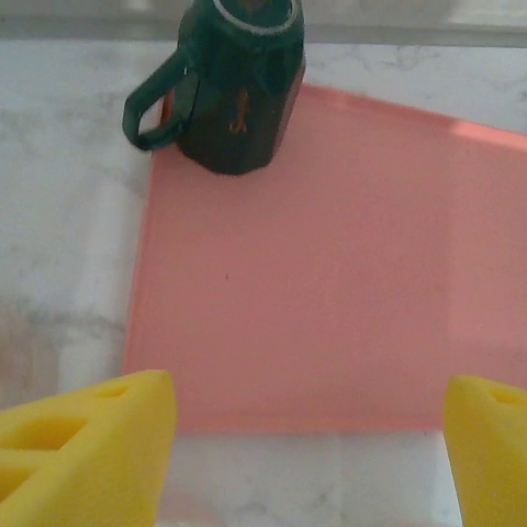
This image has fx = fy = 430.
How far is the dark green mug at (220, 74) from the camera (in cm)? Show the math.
Real span ~ 7.7 cm
Edge pixels: (168, 58), (295, 98)
Apparent span = sqrt((295 - 168)**2 + (98 - 58)**2) = 133 px
Depth = focal length * real span / apparent span = 430 * 7.7 / 133 = 24.9 cm
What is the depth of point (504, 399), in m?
0.08
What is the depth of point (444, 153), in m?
0.39
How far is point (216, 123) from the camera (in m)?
0.27
